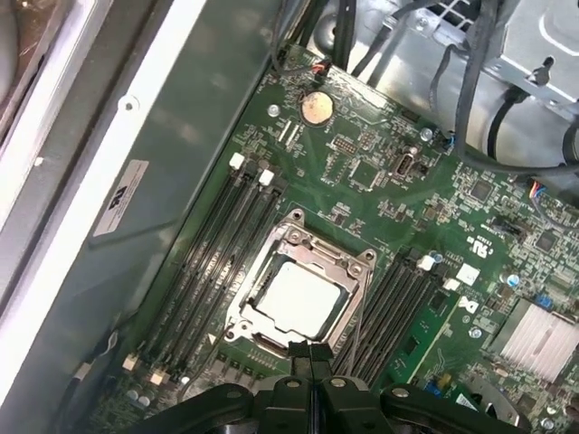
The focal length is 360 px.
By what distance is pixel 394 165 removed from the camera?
237mm

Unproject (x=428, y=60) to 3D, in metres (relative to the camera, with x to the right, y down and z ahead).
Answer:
(0.097, -0.112, 0.247)

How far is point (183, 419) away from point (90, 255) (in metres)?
0.071

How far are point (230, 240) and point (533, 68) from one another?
0.188 m

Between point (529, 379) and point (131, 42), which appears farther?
point (529, 379)

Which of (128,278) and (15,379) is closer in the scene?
(15,379)

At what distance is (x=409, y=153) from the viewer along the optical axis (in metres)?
0.227

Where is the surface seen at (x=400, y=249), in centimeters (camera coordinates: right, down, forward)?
(7.6, 1.9, 24.6)

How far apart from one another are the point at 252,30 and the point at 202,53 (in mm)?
53

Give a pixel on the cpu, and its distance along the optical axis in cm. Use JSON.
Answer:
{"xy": [299, 296], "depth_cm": 23.9}

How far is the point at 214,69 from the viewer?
151 mm

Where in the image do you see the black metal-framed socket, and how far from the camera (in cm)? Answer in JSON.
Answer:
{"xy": [313, 243], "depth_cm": 23.8}

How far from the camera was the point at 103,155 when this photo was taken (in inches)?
3.47

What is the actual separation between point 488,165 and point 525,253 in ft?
0.230

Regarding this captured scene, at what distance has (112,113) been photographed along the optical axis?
87 millimetres

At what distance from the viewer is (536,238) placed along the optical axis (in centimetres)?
24.6

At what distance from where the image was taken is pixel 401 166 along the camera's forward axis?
22.8 cm

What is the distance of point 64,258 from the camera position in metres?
0.091

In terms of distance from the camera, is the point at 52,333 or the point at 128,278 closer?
the point at 52,333
